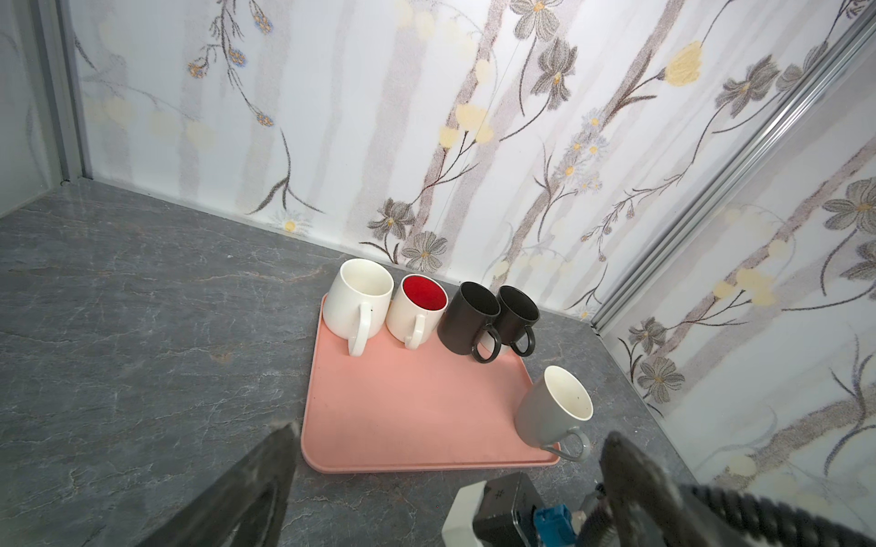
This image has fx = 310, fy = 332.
> Does the black mug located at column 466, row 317 measure narrower than 7 cm?
no
> In this photo, which way must the tray located at column 403, row 409 travel vertically to reach the black mug: up or down?
up
> What displacement of the tray located at column 403, row 409, in camera-frame left/right, up/down and forward/back, would make it coincide with the handle located at column 357, row 343?
5.9 cm to the left, 8.7 cm up, 1.0 cm back
